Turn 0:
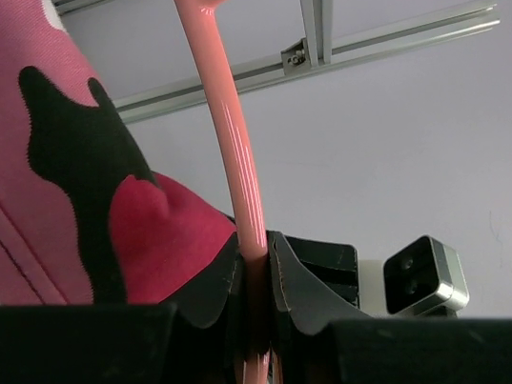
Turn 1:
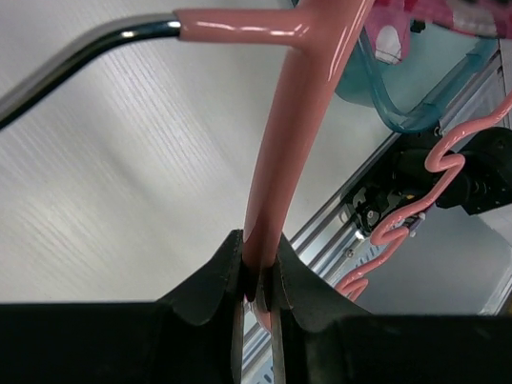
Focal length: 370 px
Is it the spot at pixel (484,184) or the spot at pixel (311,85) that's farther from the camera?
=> the spot at pixel (484,184)
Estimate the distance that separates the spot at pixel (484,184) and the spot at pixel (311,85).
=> 37.0 cm
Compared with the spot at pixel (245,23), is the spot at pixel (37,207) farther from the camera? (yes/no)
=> yes
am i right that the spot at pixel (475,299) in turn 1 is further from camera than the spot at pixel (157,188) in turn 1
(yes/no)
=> yes
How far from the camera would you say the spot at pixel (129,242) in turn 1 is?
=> 29.5 cm
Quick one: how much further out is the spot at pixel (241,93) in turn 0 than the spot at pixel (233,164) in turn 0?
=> 48.4 cm
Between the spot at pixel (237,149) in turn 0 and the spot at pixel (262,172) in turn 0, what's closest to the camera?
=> the spot at pixel (237,149) in turn 0
